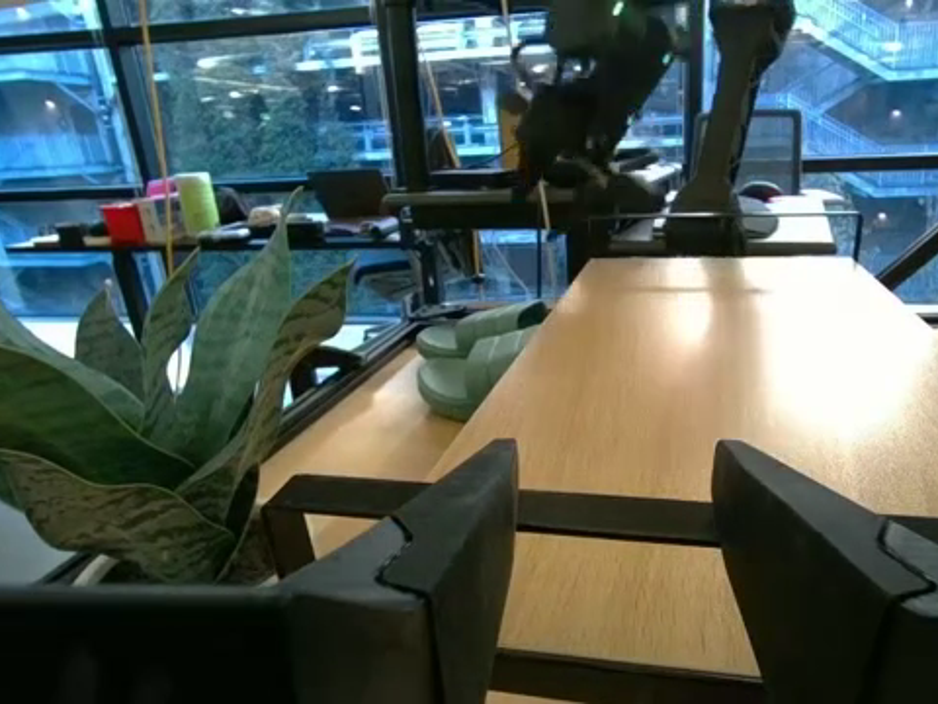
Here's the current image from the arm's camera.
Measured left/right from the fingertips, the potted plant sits 17 centimetres left.
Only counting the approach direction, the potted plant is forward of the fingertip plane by 10 centimetres.
